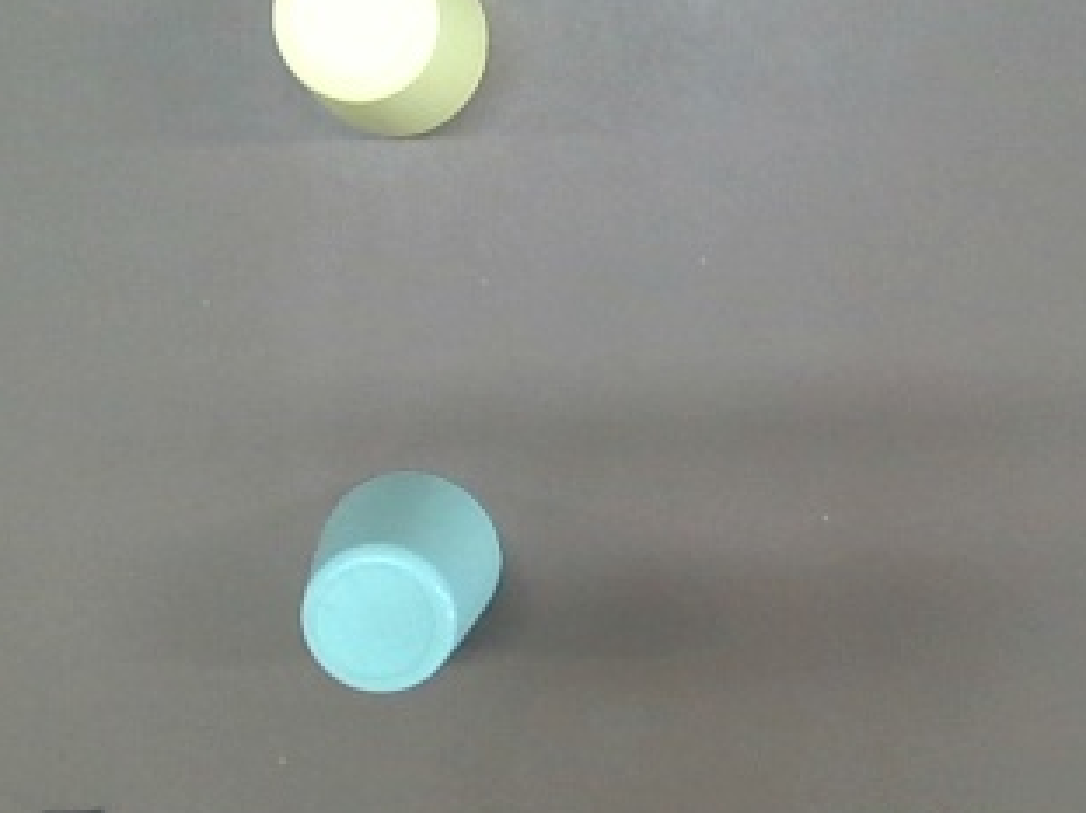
Q1. gripper aperture needed for the blue cup at pixel (406, 567)?
A1. 6.7 cm.

Q2. Find the real distance, not the image one, between the blue cup at pixel (406, 567) and the small yellow plastic tumbler at pixel (375, 22).
A2. 19.0 cm.

Q3. What's the camera depth reading for the small yellow plastic tumbler at pixel (375, 22)?
A3. 45.8 cm.

Q4. please estimate depth for the blue cup at pixel (406, 567)
A4. 48.4 cm.

